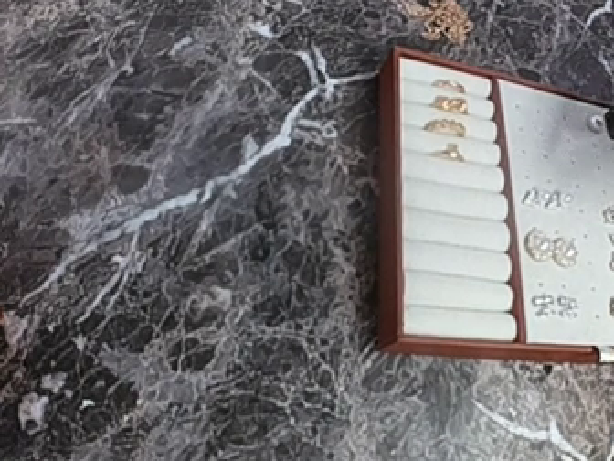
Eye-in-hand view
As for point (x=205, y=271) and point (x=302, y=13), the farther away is point (x=302, y=13).
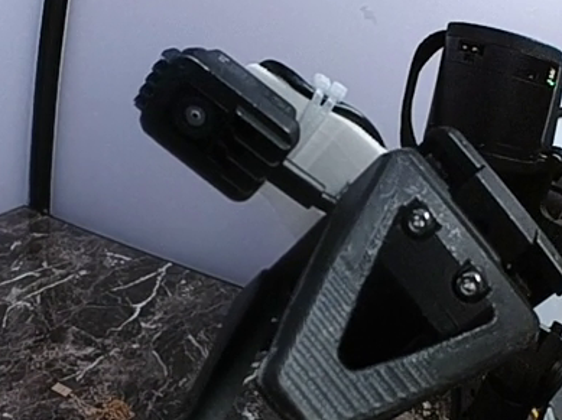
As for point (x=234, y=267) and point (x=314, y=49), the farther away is point (x=234, y=267).
